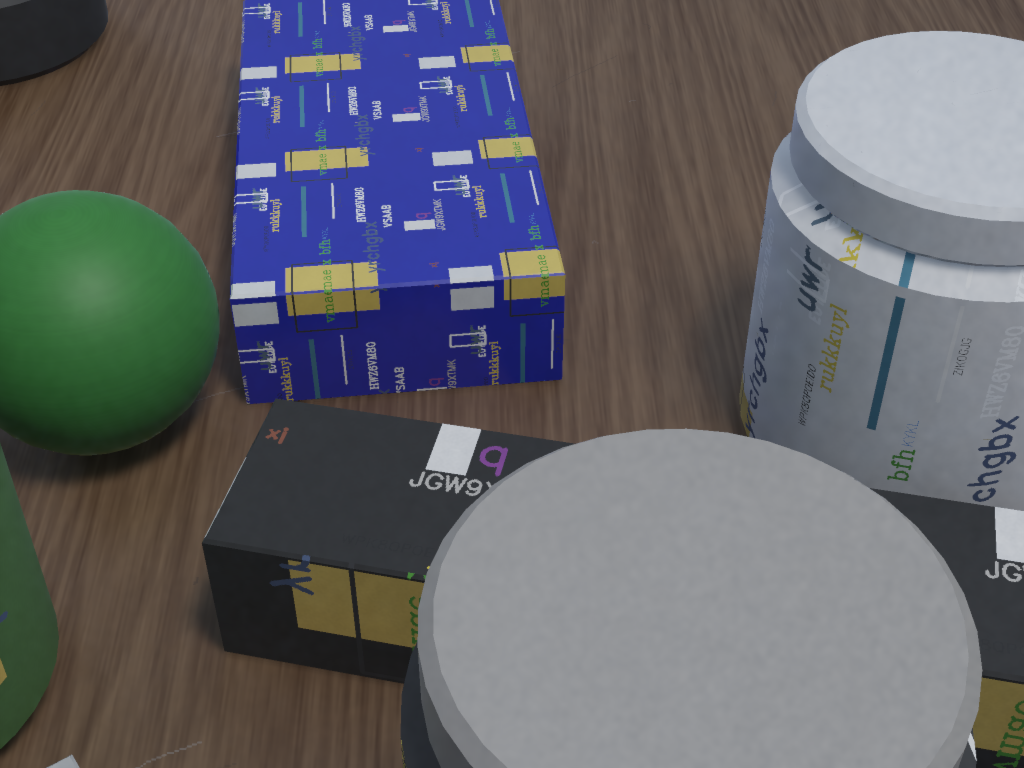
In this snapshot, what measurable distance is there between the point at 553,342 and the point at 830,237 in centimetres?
9.7

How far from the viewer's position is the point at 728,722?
0.167 meters

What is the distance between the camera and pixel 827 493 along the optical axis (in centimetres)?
19.5

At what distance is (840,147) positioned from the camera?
30.9 centimetres

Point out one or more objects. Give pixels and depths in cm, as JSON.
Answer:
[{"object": "box", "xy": [388, 204], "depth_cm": 39.8}]

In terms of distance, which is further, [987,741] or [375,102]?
[375,102]

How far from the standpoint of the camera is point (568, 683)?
17.1 cm

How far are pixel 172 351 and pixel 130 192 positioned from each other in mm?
141

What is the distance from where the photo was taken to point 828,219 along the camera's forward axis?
31.6 cm

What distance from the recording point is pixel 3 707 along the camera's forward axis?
0.299m

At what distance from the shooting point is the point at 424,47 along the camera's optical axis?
1.523 feet

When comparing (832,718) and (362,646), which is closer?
(832,718)

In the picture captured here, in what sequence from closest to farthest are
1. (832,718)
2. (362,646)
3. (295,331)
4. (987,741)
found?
(832,718) → (987,741) → (362,646) → (295,331)

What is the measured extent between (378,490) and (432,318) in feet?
0.251

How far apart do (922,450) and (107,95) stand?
324 mm

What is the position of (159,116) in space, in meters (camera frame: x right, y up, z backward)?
(-0.123, 0.094, -0.505)

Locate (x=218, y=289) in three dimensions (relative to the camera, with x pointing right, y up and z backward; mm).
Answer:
(-88, 28, -431)

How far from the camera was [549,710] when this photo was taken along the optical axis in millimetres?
168
